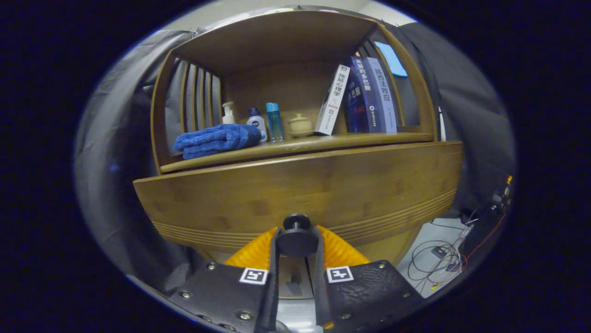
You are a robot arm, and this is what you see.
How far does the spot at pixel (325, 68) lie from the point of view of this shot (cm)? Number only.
46.2
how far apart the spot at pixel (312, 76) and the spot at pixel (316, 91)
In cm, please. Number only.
8.1
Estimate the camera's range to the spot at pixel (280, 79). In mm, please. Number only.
479
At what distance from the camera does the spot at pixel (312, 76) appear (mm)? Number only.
476
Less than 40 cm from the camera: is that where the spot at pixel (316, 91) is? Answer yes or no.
No.
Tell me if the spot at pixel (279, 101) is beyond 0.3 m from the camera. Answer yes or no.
Yes.
